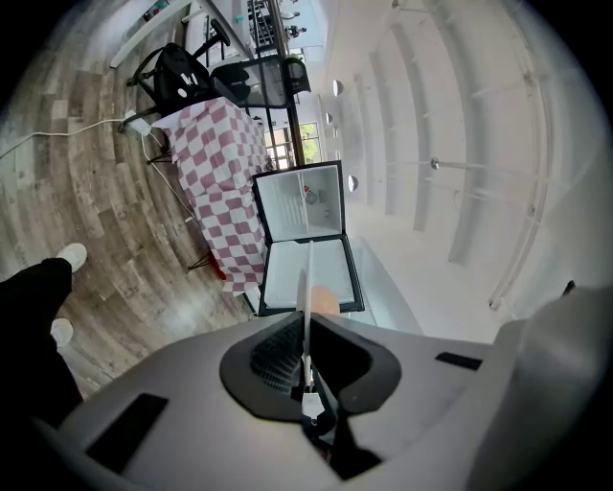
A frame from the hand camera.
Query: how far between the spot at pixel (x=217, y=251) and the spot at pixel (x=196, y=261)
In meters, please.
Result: 0.529 m
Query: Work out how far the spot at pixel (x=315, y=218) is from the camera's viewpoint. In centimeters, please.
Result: 99.1 cm
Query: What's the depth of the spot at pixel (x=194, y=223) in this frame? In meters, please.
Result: 1.110 m
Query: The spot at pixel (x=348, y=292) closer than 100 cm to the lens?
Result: Yes
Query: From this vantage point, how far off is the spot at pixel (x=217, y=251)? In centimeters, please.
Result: 79.6 cm
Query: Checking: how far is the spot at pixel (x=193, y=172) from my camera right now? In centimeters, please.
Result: 58.2 cm
